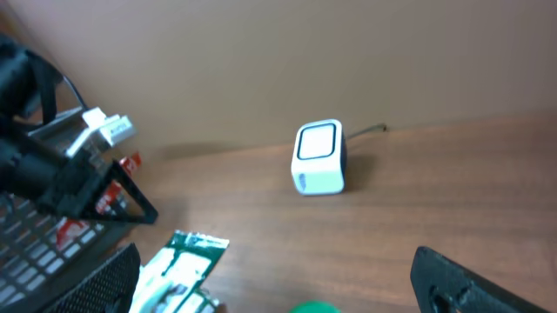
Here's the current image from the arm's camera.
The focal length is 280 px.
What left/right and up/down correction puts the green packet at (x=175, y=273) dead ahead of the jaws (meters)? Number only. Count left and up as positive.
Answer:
(+0.163, -0.288)
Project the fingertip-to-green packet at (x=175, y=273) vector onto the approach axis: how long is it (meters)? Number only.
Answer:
0.259
